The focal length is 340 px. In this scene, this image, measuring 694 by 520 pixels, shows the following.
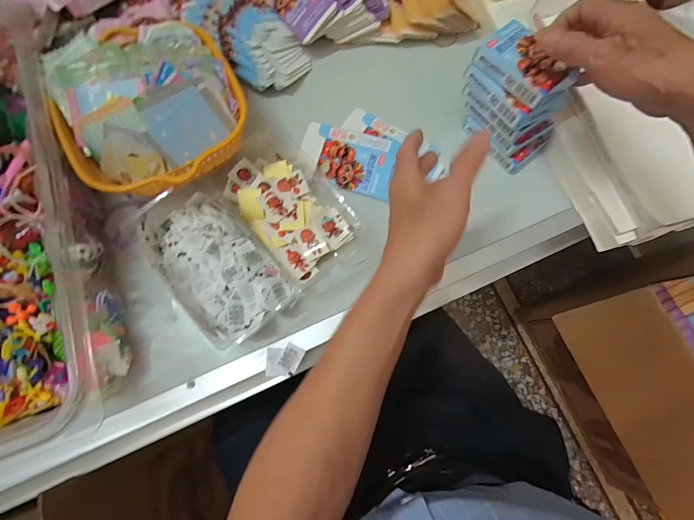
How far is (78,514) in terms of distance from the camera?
1.337 ft

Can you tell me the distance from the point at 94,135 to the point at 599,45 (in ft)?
1.649

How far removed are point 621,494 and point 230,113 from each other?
143.5 cm

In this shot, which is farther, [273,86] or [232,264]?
[273,86]

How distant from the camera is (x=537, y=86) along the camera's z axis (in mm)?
352

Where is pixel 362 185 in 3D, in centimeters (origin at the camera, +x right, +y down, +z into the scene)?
(2.0, -9.8, 44.0)

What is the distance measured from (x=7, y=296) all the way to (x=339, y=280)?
1.180ft

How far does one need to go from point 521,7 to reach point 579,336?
600 millimetres

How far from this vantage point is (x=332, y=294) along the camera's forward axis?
0.417m

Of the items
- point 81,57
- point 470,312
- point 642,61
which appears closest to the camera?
point 642,61

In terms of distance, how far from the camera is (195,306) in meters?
0.363

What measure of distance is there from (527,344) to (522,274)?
233mm

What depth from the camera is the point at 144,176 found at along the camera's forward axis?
0.398 metres

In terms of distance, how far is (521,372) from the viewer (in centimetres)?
105.0

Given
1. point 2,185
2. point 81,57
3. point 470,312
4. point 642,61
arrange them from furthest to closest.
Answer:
point 470,312 → point 81,57 → point 2,185 → point 642,61

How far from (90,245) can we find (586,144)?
1.951 feet

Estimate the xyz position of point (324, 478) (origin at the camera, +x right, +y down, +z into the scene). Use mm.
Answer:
(-15, 151, 231)

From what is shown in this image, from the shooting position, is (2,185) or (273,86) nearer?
(2,185)

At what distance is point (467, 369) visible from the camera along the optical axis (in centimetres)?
51.2

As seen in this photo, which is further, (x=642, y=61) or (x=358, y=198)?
(x=358, y=198)

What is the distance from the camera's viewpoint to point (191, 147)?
1.277 feet

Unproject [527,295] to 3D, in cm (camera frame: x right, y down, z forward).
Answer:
(60.7, 12.0, 112.7)

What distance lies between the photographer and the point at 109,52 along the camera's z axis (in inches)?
15.24
